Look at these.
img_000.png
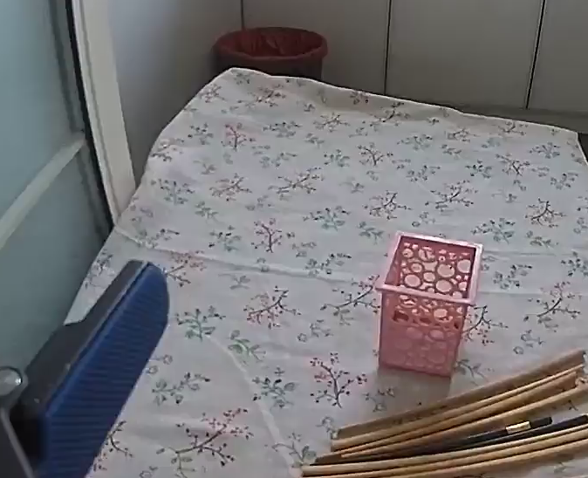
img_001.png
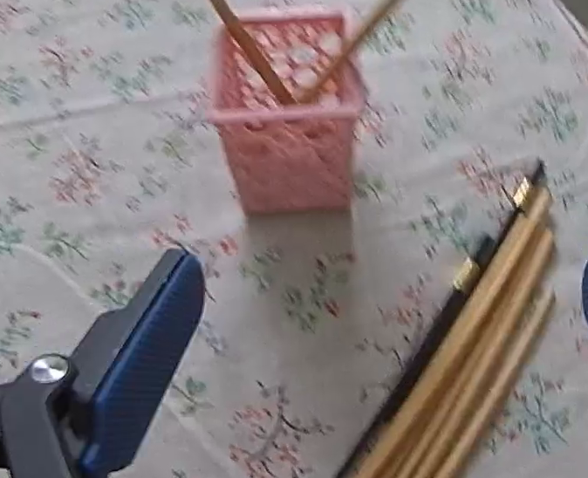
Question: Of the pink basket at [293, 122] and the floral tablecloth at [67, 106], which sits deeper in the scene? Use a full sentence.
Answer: When the pink basket at [293, 122] and the floral tablecloth at [67, 106] are compared by camera distance, the farther is the floral tablecloth.

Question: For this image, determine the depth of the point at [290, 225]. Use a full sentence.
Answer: Along the camera's viewing axis, the point at [290, 225] is 0.325 metres out.

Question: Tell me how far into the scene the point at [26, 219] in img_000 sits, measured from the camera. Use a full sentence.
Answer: The distance between the lens and the point at [26, 219] in img_000 is 0.453 metres.

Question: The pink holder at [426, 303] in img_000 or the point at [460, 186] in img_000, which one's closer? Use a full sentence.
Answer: Between the point at [460, 186] in img_000 and the pink holder at [426, 303] in img_000, the one that comes first in depth is the pink holder at [426, 303] in img_000.

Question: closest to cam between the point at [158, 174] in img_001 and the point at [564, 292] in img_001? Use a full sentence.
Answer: Between the point at [158, 174] in img_001 and the point at [564, 292] in img_001, the one closer to the camera is the point at [564, 292] in img_001.

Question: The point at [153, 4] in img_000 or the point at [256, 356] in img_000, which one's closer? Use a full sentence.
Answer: Measured from the camera, the closer of the point at [256, 356] in img_000 and the point at [153, 4] in img_000 is the point at [256, 356] in img_000.

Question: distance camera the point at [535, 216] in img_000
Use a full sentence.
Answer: From where the picture was taken, the point at [535, 216] in img_000 is about 0.607 metres away.

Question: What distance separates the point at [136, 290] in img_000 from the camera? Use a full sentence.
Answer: The point at [136, 290] in img_000 has a depth from the camera of 0.106 metres.

